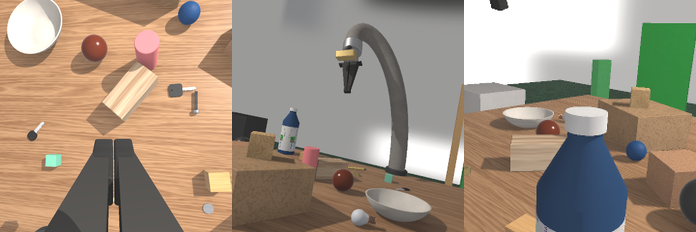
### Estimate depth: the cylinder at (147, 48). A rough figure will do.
12 in

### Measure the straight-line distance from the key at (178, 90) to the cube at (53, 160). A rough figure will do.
12 in

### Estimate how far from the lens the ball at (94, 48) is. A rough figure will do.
14 in

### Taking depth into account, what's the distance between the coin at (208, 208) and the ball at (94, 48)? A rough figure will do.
15 in

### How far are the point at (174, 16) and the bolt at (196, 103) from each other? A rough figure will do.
8 in

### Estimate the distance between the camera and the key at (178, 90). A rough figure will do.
15 in

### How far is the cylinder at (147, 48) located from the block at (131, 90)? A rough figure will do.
3 in

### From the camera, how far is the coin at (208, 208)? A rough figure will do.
14 in

